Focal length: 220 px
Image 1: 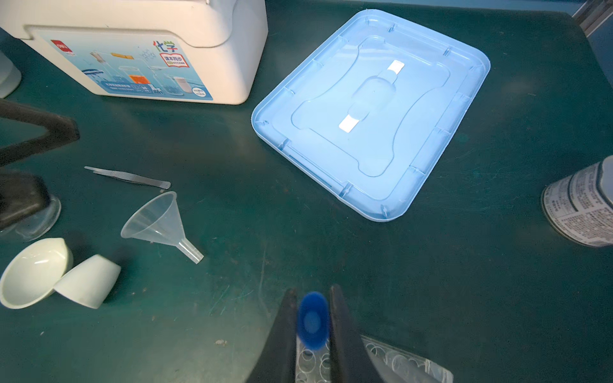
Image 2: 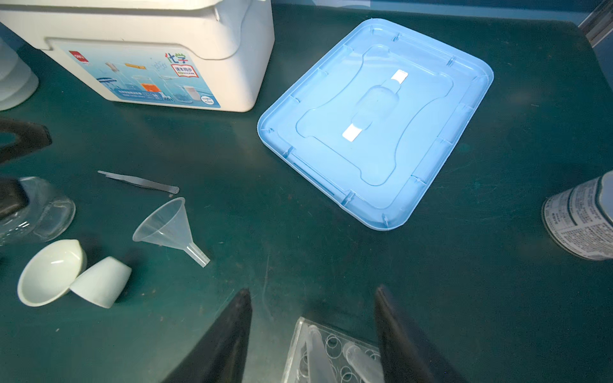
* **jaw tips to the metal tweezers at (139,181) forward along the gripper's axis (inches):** 8.3
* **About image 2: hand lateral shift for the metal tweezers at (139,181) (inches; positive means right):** -9.4
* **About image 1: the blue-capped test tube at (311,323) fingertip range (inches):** 0.6
